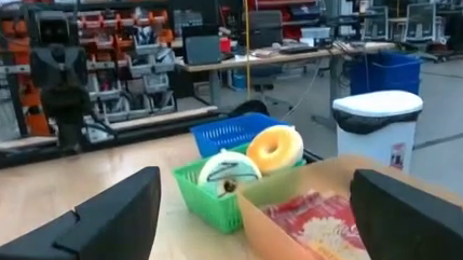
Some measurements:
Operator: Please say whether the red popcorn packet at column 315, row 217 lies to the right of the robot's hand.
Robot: Yes.
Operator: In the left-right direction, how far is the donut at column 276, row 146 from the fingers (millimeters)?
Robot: Roughly 68mm right.
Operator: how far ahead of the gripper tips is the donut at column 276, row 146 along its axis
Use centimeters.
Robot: About 34.7cm along the axis.
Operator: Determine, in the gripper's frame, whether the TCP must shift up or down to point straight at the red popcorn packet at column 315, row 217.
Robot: It's down.
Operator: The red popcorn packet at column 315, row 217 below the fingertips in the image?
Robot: Yes.
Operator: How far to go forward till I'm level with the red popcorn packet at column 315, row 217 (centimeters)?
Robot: Around 22.8cm forward.
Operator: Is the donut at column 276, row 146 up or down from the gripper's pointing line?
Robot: Shift down.
